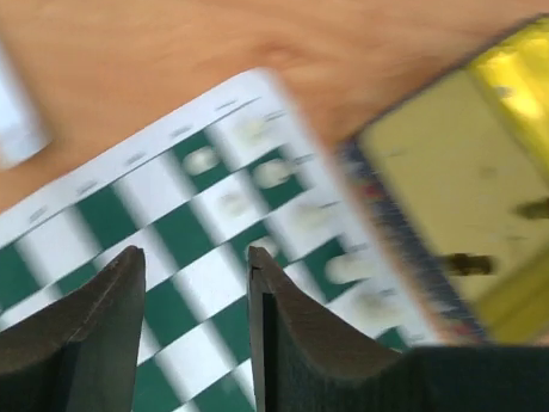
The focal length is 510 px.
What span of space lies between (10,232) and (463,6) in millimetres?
374

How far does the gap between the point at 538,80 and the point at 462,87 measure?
0.05 m

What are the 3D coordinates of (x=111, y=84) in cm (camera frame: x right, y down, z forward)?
(-11.3, -8.5, 34.4)

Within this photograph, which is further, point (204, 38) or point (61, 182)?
point (204, 38)

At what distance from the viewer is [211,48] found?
36.3 centimetres

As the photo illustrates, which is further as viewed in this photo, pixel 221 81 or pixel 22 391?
pixel 221 81

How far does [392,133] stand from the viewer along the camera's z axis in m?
0.39

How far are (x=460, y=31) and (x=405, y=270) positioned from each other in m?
0.19

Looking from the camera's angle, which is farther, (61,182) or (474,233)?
(474,233)

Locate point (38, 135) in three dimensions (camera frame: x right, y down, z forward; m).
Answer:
(-0.152, -0.045, 0.315)

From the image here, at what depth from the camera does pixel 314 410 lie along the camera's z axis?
54 mm

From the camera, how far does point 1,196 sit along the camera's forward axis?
0.32 metres

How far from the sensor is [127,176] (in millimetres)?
340

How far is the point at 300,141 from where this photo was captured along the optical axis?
1.213 ft

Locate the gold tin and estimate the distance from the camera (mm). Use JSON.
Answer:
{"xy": [455, 171], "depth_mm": 394}

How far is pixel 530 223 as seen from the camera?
1.320 ft

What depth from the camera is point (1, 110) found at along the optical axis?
0.31 m

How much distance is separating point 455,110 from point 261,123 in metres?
0.15
